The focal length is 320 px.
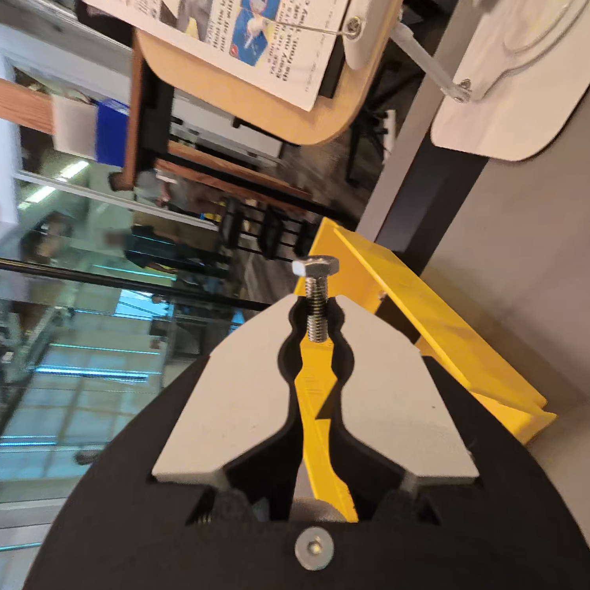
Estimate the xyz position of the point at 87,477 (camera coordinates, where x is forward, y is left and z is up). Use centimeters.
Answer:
(6.2, 4.1, -3.6)

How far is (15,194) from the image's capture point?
3.429 meters

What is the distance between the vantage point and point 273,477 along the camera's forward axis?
67 millimetres

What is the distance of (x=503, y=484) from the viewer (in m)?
0.055

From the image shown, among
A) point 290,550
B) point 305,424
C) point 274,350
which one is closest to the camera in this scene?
point 290,550

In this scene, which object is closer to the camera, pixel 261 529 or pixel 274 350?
pixel 261 529

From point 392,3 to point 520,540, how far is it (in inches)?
11.63

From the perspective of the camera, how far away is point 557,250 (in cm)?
23.5

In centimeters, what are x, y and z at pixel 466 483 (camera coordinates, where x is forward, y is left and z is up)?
(5.6, -3.4, -3.7)

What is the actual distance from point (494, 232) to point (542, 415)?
0.569 feet

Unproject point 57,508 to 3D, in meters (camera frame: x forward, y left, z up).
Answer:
(3.842, 2.893, -2.637)

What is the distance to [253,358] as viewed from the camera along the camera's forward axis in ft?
0.304

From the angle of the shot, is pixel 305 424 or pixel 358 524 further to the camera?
pixel 305 424

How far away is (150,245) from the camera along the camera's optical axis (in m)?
4.490

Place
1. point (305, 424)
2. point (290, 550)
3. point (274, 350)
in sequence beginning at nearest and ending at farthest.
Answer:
point (290, 550) → point (274, 350) → point (305, 424)

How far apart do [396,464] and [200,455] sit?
0.134 ft

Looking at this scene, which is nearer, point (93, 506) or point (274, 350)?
point (93, 506)

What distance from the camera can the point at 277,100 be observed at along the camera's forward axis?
0.922ft

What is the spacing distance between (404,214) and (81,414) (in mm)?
6008

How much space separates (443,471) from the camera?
5.8cm

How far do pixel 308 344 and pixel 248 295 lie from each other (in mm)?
3750

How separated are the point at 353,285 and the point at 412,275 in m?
0.108

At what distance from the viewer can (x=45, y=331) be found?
5.201 metres
